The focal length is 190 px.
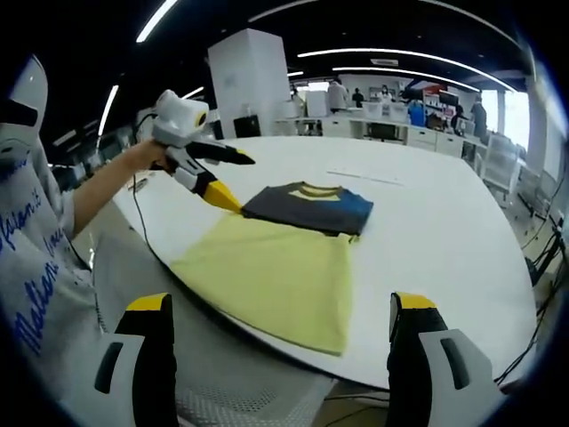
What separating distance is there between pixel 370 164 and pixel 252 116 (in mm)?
2503

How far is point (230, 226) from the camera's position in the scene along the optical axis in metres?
0.457

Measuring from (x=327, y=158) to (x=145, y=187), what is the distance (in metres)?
1.038

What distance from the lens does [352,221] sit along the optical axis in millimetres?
394

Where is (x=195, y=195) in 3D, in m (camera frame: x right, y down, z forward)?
(-0.326, -0.071, 0.663)

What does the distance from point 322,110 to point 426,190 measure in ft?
7.419

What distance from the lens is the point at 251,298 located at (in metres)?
0.280

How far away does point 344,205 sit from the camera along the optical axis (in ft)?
1.516

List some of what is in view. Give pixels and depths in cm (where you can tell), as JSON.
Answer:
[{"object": "yellow template sheet", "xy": [276, 277], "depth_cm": 31.2}, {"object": "white table", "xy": [444, 232]}, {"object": "folded dark shirt", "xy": [310, 206], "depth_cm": 47.5}]

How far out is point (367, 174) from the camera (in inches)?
24.04

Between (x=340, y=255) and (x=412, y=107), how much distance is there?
2.505m

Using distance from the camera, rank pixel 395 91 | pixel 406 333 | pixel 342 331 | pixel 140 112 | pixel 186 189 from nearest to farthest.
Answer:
pixel 406 333, pixel 342 331, pixel 186 189, pixel 140 112, pixel 395 91

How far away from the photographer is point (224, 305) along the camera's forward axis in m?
0.273

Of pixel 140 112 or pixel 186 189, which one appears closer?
pixel 186 189

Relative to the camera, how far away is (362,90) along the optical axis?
197.54 inches

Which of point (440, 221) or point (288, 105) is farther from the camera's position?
point (288, 105)

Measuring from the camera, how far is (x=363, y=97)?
4.869 m

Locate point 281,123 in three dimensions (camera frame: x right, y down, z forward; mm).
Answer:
(7, -1580, 3018)
